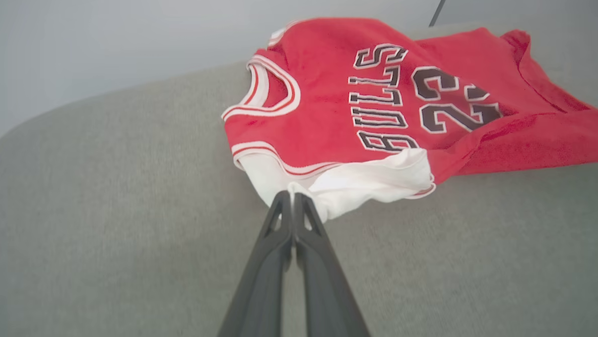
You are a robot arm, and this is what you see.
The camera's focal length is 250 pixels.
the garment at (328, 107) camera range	28.4 cm
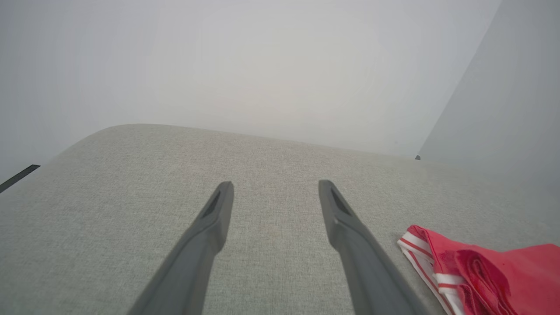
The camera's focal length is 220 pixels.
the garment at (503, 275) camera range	16.9 cm
